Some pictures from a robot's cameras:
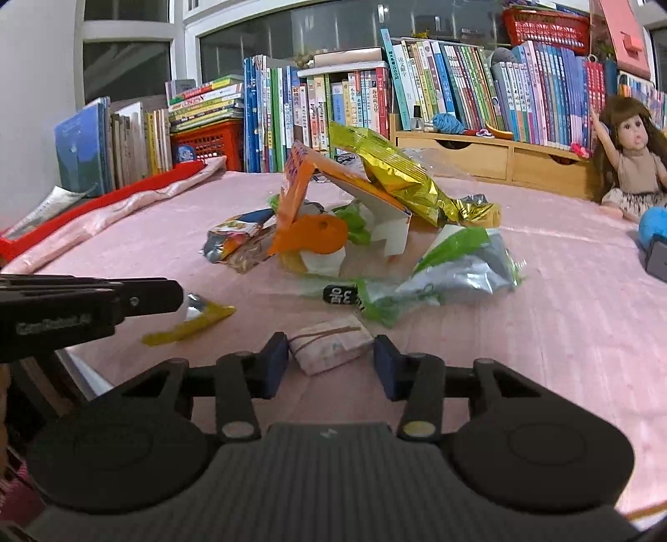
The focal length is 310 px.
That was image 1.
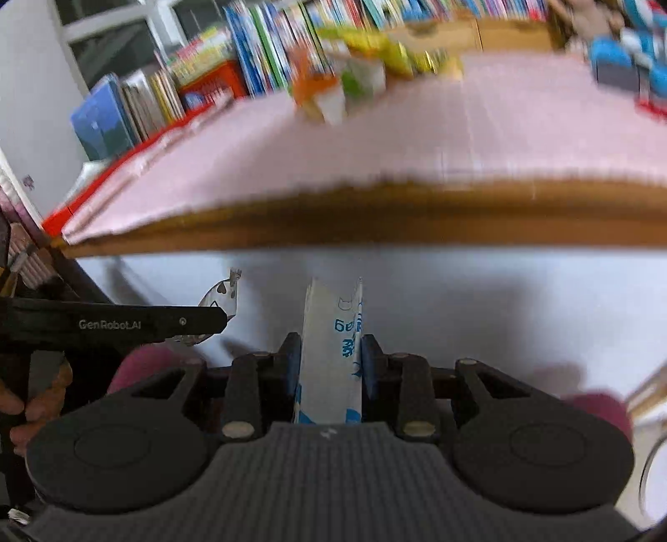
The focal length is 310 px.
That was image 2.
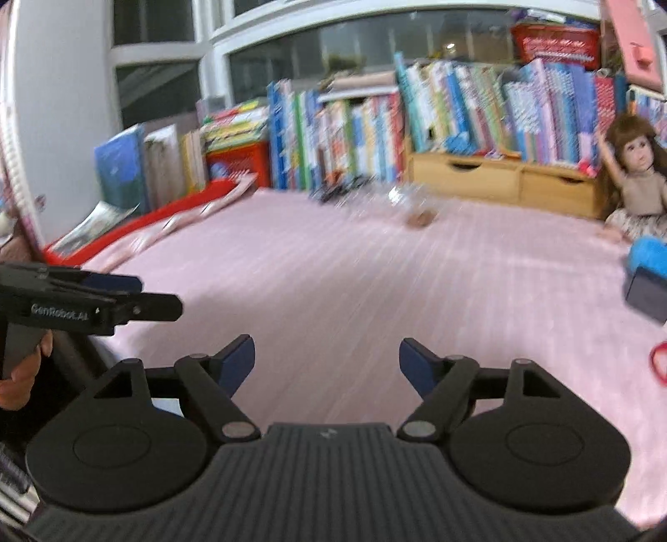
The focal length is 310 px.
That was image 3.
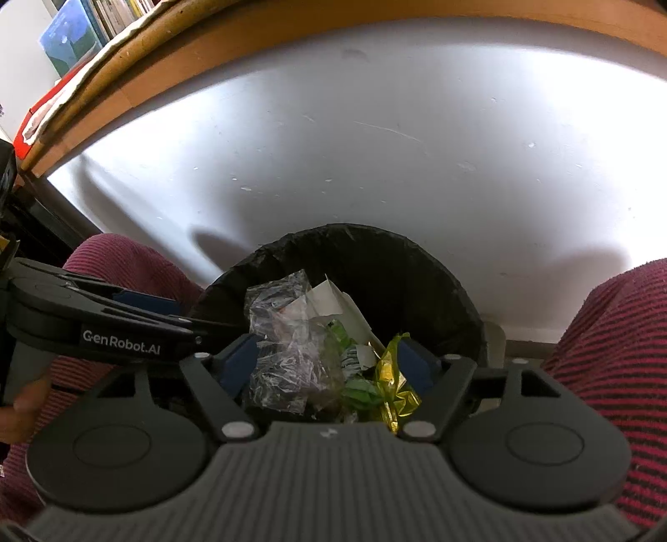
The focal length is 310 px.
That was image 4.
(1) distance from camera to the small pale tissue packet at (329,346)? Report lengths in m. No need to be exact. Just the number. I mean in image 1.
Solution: 0.14
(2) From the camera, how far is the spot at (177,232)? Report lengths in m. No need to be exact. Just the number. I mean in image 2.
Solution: 0.29
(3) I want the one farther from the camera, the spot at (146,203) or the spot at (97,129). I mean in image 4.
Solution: spot at (146,203)
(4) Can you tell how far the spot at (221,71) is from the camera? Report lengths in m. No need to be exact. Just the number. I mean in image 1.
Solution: 0.92
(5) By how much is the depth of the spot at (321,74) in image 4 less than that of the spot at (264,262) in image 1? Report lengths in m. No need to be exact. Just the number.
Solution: 0.08
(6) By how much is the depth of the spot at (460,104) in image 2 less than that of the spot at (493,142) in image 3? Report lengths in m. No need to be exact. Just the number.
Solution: 0.33
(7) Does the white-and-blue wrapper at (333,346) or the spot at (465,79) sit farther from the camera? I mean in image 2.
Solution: spot at (465,79)
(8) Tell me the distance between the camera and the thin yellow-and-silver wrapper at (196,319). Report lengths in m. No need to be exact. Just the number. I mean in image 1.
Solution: 0.19
